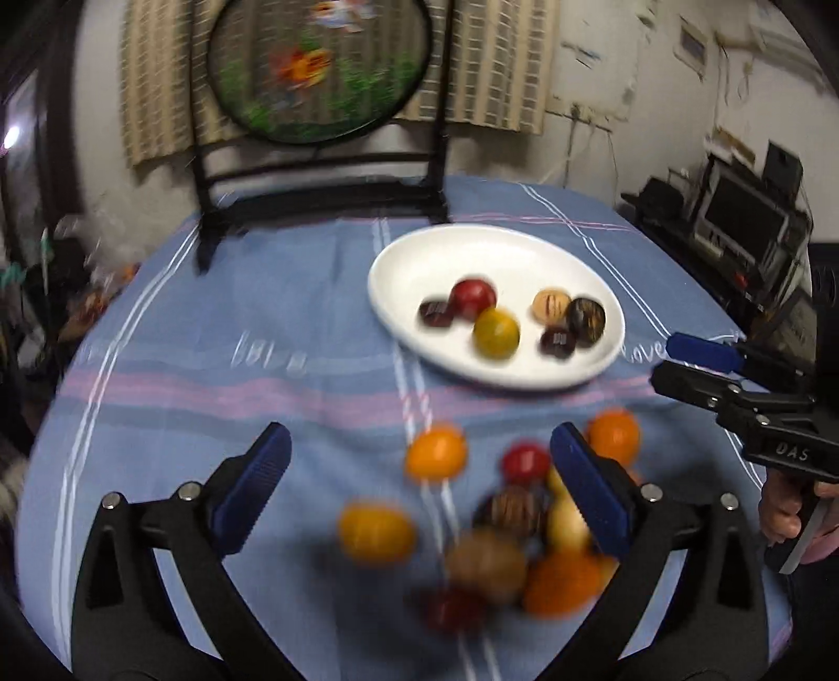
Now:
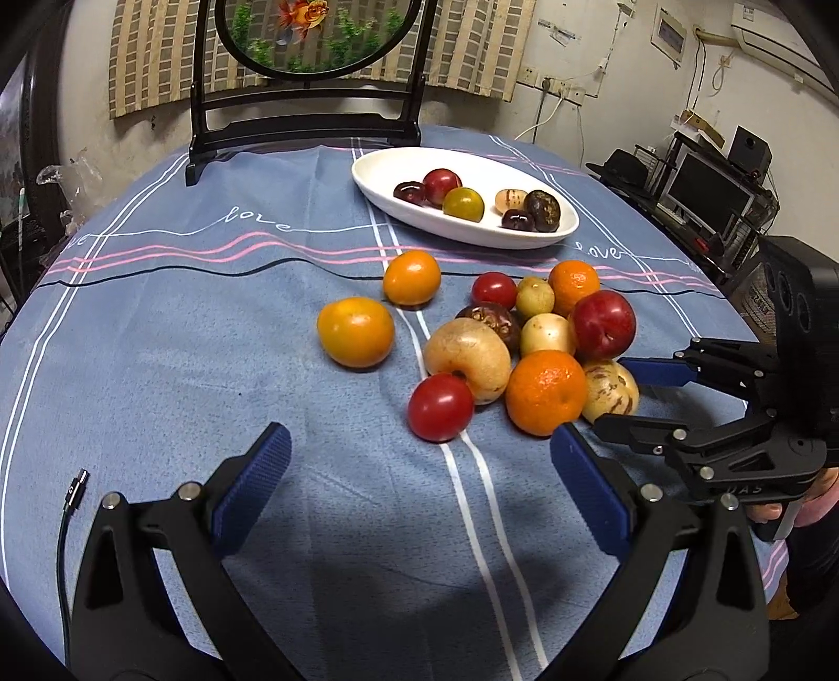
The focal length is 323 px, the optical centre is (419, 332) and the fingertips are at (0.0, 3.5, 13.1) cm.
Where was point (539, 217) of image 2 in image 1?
[581, 332]
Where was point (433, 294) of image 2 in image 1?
[460, 468]
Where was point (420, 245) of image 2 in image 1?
[447, 390]
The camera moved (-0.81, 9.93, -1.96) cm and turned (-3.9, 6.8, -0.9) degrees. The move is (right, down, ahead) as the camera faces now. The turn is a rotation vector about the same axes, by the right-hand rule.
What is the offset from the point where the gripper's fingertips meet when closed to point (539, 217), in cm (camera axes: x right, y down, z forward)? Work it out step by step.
Match in image 1: (581, 332)
Lens distortion: too large to triangulate
Estimated depth ≈ 29.1 cm
Right of the camera ≈ 11.9 cm
Down from the camera ≈ -11.5 cm
Offset = (right, down, depth) - fingertips = (11.9, -11.5, 29.1) - (0.0, 3.5, 13.1) = (11.9, -15.0, 16.0) cm
Between the fingers? no
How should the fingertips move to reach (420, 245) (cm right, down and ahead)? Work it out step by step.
Match in image 1: (447, 390)
Lens distortion: small
With the camera's turn undone = (447, 390) rotated by (3.9, -6.8, 0.9) degrees = (408, 368)
Disparity in y = 368 - 245 = 123 px
Pixels from centre = 368 - 332 = 36 px
Depth = (focal length × move down - pixels from centre × move ahead) / disparity = (323 × 9.93 - 36 × (-1.96)) / 123 = (3207.39 - (-70.56)) / 123 = 3277.95 / 123 = 26.6 cm
Right of the camera ≈ 0.1 cm
Down from the camera ≈ -7.4 cm
Offset = (right, down, depth) - fingertips = (0.1, -7.4, 26.6) - (0.0, 3.5, 13.1) = (0.1, -10.9, 13.5) cm
Between the fingers? no
